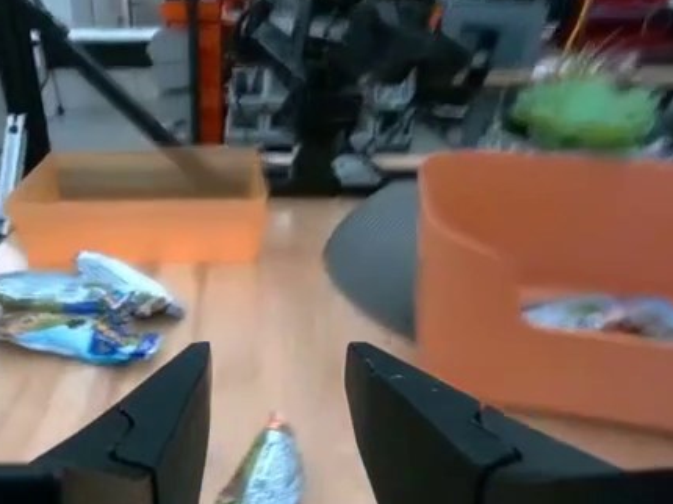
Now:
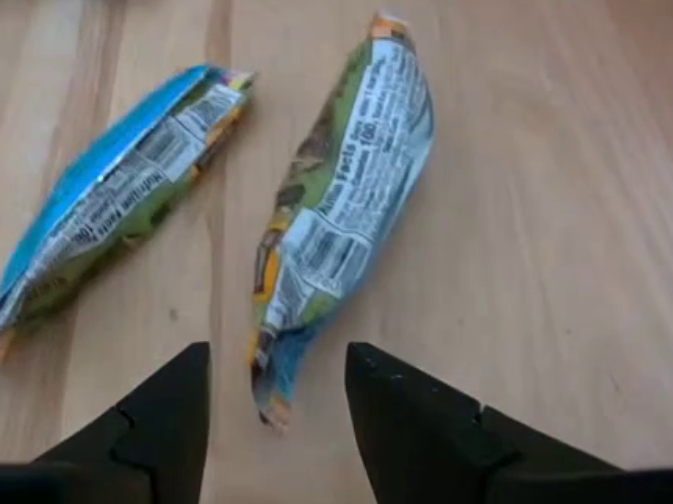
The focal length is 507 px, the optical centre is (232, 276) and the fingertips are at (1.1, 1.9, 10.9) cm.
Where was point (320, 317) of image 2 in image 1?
out of view
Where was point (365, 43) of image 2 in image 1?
[264, 431]
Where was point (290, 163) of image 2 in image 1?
[215, 500]
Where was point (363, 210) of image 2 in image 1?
out of view
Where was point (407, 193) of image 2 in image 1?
out of view
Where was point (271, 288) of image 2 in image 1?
out of view
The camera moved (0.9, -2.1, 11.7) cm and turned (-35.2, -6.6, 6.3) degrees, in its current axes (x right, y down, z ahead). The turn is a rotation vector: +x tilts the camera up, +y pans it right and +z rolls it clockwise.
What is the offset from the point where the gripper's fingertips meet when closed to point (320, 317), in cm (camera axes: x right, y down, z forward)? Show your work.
In image 1: out of view, so can't triangulate
Depth ≈ 12.8 cm
Right of the camera = (x - centre x) × depth / focal length = (320 - 232) × 12.8 / 507 = 2.2 cm
Down from the camera = (y - centre y) × depth / focal length = (317 - 276) × 12.8 / 507 = 1.0 cm
From the fingertips = (right, down, depth) - fingertips = (2.2, 1.0, 12.8) - (1.1, 1.9, 10.9) = (1.1, -0.9, 1.9) cm
Is that point where the fingertips would close? no
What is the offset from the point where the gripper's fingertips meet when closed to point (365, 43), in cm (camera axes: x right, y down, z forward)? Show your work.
In image 1: (264, 431)
Lens distortion: small
Without the rotation = (264, 431) rotated by (35.2, 6.6, -6.3) degrees = (325, 101)
Shift in y = 101 - 43 = 58 px
Pixels from centre = 101 - 276 = -175 px
Depth = (focal length × move down - pixels from centre × move ahead) / shift = (507 × (-2.1) - (-175) × 11.7) / 58 = (-1064.7 - (-2047.5)) / 58 = 982.8 / 58 = 16.9 cm
Right of the camera = (x - centre x) × depth / focal length = (365 - 232) × 16.9 / 507 = 4.4 cm
Down from the camera = (y - centre y) × depth / focal length = (43 - 276) × 16.9 / 507 = -7.8 cm
From the fingertips = (right, down, depth) - fingertips = (4.4, -7.8, 16.9) - (1.1, 1.9, 10.9) = (3.3, -9.7, 6.0) cm
Is that point where the fingertips would close? no
